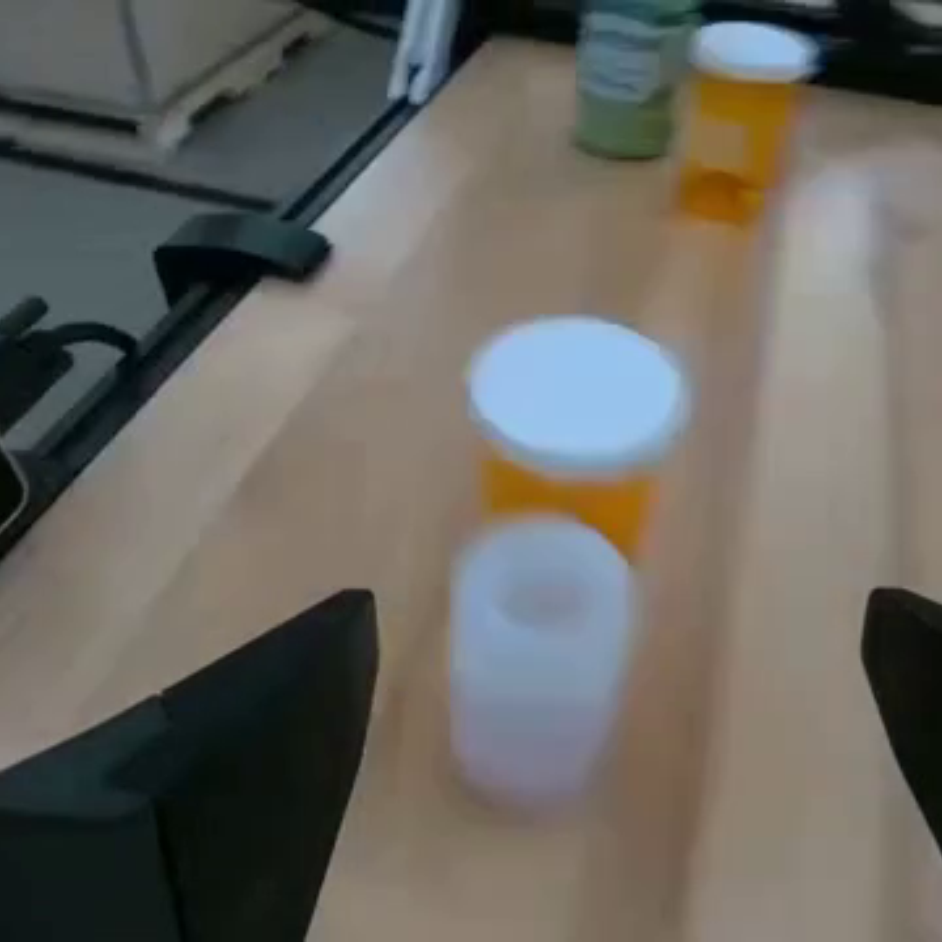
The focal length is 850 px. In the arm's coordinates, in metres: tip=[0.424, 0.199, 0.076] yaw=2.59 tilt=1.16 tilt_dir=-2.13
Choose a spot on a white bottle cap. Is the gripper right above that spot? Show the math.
White bottle cap: at (739, 51)
Spot straight below the gripper: (574, 874)
Error right in the picture: about 0.065 m
Error up in the picture: about 0.275 m
Picture right, in the arm's axes = (cos(yaw), sin(yaw)) = (cos(2.59), sin(2.59)) = (-0.852, 0.524)
Picture up, in the arm's axes = (-sin(yaw), cos(yaw)) = (-0.524, -0.852)
Move = error right * picture right + error up * picture up = 0.065 * (-0.852, 0.524) + 0.275 * (-0.524, -0.852) = (-0.199, -0.200) m
New position = tip + move = (0.424, 0.199) + (-0.199, -0.200) = (0.225, -0.001) m
Length of the move = sqrt((-0.199)^2 + (-0.200)^2) = 0.282 m
Lined up (within 0.02 m)? 0.282 >= 0.02, so no
